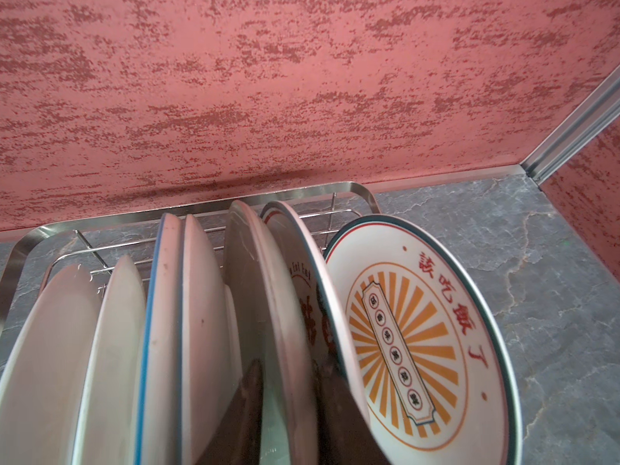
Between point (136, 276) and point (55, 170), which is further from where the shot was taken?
point (55, 170)
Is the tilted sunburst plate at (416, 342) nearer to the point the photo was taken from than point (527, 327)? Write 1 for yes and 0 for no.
1
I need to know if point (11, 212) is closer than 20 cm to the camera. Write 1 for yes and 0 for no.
0
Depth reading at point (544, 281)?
approx. 35.6 cm
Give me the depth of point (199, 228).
approx. 12.7 cm
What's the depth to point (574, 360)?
approx. 31.1 cm
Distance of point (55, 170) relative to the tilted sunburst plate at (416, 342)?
approx. 39.4 cm
